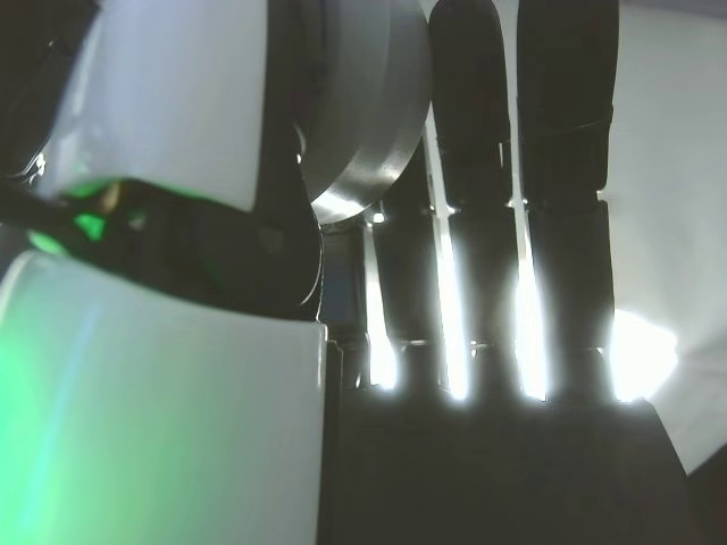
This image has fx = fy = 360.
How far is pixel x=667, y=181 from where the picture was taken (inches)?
10.1

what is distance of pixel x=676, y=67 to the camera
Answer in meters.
0.241

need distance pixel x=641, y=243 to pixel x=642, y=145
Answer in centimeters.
7.3

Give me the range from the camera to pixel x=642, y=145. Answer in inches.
10.2

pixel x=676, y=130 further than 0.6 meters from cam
No

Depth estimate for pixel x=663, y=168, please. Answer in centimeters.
25.6

